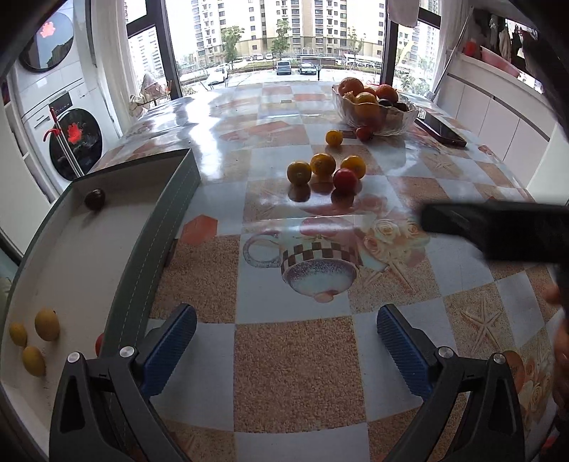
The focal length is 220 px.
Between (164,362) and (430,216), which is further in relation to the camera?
(430,216)

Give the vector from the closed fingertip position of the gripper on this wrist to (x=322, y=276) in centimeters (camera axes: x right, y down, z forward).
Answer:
(2.2, -1.5, 0.0)

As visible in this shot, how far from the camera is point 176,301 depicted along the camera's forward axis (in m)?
0.123

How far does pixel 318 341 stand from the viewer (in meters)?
0.107

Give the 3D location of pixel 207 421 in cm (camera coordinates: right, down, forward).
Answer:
(-4.0, 9.1, 7.9)

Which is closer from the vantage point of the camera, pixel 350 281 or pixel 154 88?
pixel 350 281

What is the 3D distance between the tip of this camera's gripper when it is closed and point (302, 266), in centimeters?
2.3

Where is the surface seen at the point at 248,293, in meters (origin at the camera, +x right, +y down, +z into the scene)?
(-0.022, 0.030, 0.126)

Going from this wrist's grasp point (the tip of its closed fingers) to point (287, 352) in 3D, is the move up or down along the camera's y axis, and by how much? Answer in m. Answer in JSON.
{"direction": "down", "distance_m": 0.022}

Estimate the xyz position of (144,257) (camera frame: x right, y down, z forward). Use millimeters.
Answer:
(-86, 9, 113)

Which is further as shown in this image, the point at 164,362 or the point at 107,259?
the point at 107,259

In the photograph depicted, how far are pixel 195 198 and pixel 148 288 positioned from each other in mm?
95

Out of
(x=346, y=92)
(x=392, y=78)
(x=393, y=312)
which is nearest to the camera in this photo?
(x=393, y=312)

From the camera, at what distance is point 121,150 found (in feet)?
0.951

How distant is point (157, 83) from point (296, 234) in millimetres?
1646

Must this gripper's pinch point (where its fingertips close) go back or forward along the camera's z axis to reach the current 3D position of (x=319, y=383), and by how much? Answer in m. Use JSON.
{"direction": "back", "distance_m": 0.038}

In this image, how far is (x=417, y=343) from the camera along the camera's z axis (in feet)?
0.228

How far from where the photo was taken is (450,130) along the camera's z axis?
272 millimetres

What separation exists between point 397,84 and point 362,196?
223.9 cm

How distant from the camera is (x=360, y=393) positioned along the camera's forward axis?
3.44 inches

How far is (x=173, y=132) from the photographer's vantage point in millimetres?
295

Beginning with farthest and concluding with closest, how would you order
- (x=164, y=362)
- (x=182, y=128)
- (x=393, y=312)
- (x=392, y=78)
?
(x=392, y=78) → (x=182, y=128) → (x=393, y=312) → (x=164, y=362)

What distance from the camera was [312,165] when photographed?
0.182 meters

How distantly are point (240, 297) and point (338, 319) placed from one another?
0.188 ft

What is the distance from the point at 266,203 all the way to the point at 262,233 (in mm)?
31

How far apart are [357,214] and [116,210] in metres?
0.234

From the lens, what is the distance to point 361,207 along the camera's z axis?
0.546 ft
